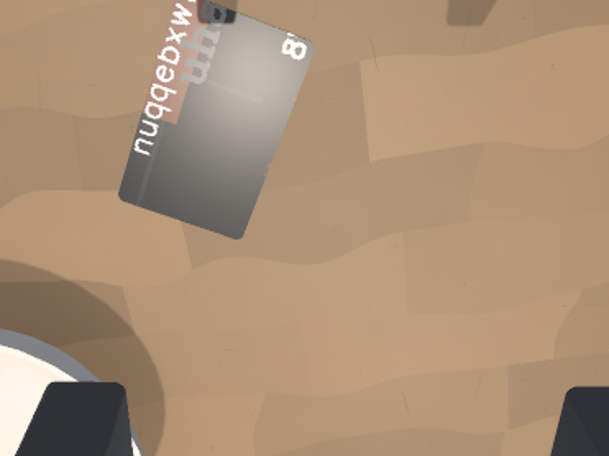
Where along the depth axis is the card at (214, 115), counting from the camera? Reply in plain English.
I'd estimate 290 mm.
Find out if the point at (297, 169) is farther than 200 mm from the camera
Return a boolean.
true
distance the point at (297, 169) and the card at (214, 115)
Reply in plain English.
Around 40 mm, point to point.
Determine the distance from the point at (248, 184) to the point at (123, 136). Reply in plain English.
53 mm
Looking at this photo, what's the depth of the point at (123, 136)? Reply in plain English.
Looks like 293 mm.
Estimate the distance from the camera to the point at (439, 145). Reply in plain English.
Its depth is about 298 mm.
